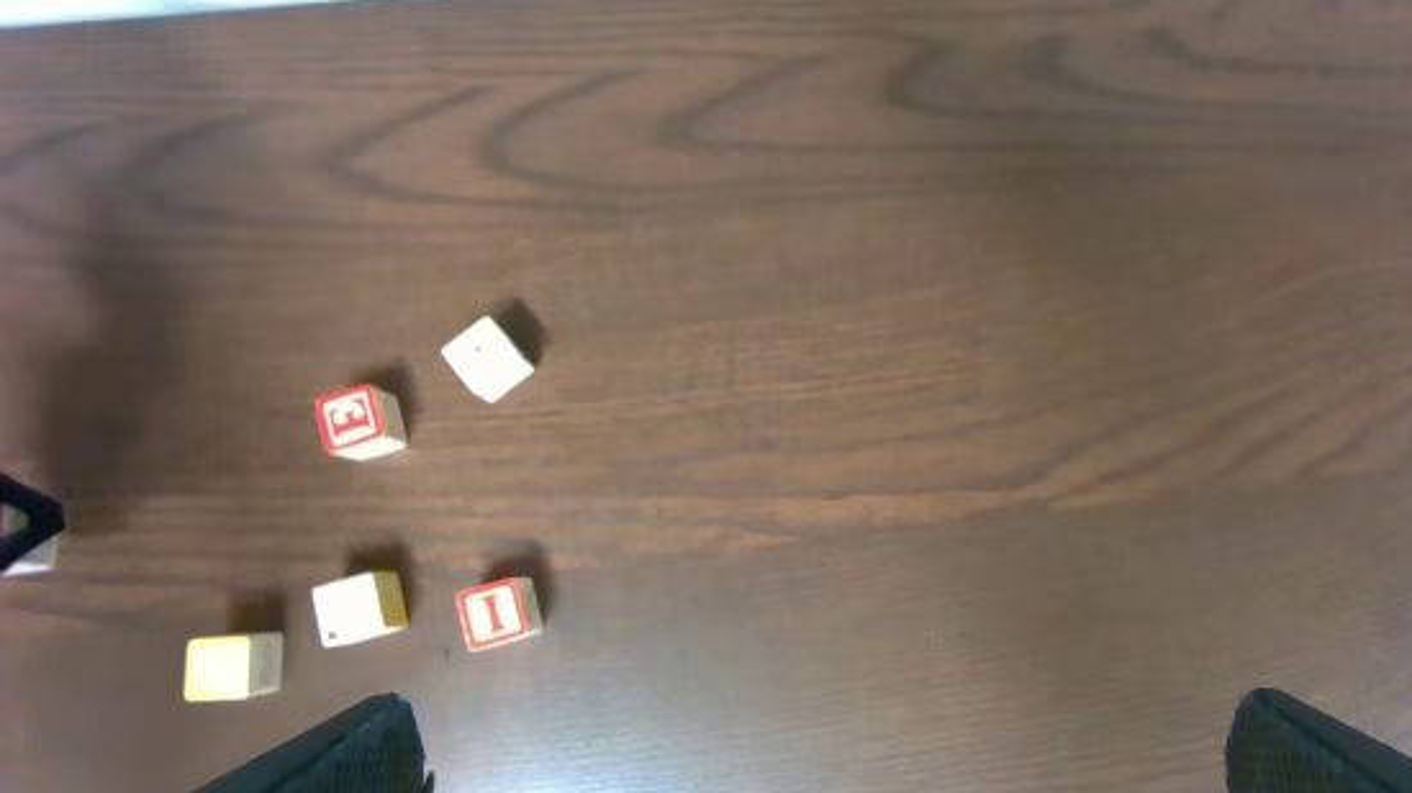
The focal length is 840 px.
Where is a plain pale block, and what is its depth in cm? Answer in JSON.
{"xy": [37, 560], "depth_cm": 43.2}
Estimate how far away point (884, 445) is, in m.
0.47
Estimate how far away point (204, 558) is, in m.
0.44
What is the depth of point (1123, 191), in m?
0.49
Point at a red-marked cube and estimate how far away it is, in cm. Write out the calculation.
Position in the image: (499, 612)
Edges: (460, 623), (537, 603)
Apparent size = √((537 - 460)² + (623 - 603)²) = 80 px
Physical size ≈ 3.8 cm
Distance from the camera = focal length × physical size / apparent size = 840 × 3.8 / 80 = 39.9 cm
